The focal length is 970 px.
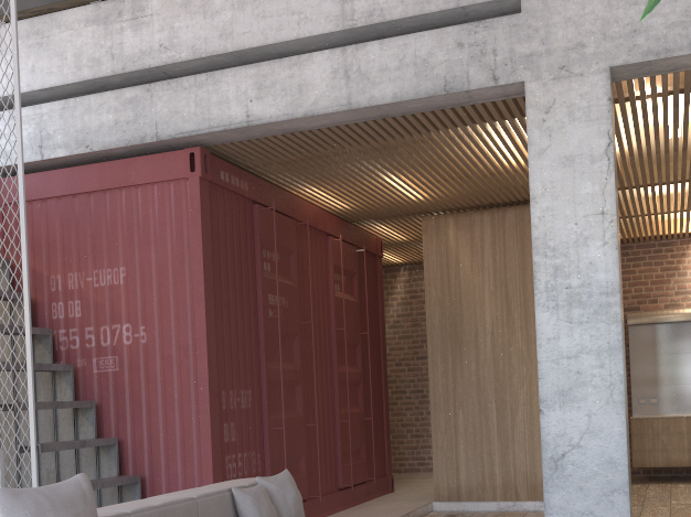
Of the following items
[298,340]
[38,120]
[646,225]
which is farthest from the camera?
[646,225]

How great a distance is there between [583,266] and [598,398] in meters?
0.85

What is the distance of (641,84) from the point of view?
6.82m

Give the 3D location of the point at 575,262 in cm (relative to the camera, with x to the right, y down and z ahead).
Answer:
(146, 4, 632)

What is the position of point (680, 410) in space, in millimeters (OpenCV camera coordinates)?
(4457, 2033, 12990)

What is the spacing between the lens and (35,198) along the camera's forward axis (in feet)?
25.7

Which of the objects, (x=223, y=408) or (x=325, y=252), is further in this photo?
(x=325, y=252)

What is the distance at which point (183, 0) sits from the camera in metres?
7.49

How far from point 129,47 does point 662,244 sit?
872 centimetres

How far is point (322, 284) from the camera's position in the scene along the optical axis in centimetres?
989

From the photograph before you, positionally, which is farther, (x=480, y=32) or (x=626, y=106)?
(x=626, y=106)

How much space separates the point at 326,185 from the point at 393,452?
21.2 feet

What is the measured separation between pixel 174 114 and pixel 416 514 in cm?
472

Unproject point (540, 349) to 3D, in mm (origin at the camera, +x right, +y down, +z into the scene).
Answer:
(1259, 596, 6321)

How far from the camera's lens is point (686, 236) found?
534 inches

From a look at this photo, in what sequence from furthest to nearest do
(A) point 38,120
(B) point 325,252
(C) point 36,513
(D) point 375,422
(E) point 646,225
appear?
1. (E) point 646,225
2. (D) point 375,422
3. (B) point 325,252
4. (A) point 38,120
5. (C) point 36,513

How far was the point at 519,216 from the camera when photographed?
10429 mm

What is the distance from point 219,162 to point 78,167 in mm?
1113

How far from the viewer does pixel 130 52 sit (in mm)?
7586

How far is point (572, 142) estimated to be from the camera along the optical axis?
6435mm

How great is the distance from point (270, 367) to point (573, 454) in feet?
9.87

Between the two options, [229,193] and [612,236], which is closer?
[612,236]

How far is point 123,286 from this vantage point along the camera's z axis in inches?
296
